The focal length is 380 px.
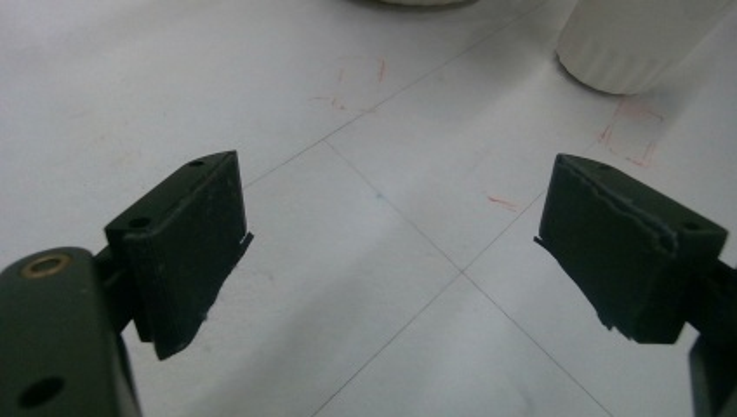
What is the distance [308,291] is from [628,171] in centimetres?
17.0

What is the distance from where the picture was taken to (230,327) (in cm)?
14.1

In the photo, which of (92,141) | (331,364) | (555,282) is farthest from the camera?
(92,141)

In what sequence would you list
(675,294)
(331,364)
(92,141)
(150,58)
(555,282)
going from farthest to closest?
(150,58) > (92,141) > (555,282) > (331,364) > (675,294)

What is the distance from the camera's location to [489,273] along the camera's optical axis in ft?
0.521

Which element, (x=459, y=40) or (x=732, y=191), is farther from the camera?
(x=459, y=40)

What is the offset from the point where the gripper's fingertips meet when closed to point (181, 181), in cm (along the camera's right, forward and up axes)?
(-4.4, -2.8, 0.1)

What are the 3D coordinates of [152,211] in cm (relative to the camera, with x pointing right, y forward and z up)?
(-4.0, 6.9, 0.0)

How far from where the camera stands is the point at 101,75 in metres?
0.202

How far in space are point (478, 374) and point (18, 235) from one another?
0.628 ft

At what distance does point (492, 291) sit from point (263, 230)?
100 millimetres

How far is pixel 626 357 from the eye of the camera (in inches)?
5.68

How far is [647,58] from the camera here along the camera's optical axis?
0.616 ft

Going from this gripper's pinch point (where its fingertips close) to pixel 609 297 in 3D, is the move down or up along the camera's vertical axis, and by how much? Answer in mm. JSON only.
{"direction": "down", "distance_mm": 22}

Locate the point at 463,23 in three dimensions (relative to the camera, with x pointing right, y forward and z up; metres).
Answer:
(0.061, 0.244, 0.120)

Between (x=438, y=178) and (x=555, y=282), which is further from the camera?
(x=438, y=178)

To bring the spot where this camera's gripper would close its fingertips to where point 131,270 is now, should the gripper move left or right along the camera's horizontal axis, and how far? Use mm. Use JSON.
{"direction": "left", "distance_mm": 46}

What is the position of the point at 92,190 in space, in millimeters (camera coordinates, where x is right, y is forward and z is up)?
(-123, 167, 8)

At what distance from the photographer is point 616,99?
0.218m

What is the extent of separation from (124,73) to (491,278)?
0.216m

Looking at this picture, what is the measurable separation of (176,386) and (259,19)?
208 mm

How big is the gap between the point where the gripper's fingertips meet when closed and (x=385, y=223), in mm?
62

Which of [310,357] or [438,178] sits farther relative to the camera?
[438,178]

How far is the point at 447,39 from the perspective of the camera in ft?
0.770

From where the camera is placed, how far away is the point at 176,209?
2.73 inches

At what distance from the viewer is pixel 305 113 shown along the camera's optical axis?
0.648 ft

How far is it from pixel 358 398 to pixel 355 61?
17.6cm
